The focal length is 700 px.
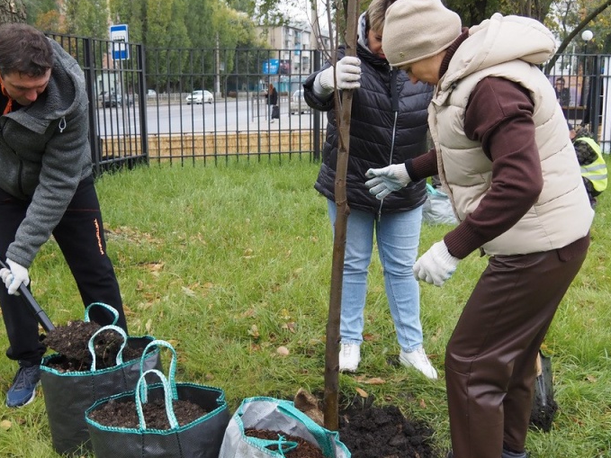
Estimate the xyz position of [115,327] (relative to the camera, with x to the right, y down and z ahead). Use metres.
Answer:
(-0.75, 0.39, 2.71)

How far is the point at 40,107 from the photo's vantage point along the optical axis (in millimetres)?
2779

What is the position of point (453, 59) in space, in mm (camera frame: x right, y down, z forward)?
(453, -523, 2211)

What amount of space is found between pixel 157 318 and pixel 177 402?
172 centimetres

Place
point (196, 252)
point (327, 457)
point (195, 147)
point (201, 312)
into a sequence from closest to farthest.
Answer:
point (327, 457)
point (201, 312)
point (196, 252)
point (195, 147)

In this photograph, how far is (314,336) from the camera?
13.2 ft

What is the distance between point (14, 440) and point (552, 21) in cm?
1342

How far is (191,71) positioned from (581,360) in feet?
27.0

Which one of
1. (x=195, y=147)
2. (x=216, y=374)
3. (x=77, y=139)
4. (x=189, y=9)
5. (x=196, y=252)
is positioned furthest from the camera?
(x=189, y=9)

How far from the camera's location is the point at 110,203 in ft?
23.1

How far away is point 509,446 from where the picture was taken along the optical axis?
2.69m

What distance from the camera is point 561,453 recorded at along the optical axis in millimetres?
2867

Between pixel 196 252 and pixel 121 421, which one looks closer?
pixel 121 421

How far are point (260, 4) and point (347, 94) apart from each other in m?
14.2

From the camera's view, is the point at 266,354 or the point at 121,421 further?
the point at 266,354

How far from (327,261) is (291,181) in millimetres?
3288

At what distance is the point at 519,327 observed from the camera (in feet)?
7.68

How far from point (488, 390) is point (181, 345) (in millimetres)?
1963

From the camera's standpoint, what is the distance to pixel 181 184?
819 cm

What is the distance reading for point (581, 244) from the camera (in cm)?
234

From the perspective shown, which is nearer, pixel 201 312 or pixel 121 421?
pixel 121 421

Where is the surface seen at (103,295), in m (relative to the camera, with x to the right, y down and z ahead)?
(-0.96, 0.32, 3.29)

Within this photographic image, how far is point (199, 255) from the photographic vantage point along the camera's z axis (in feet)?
17.8
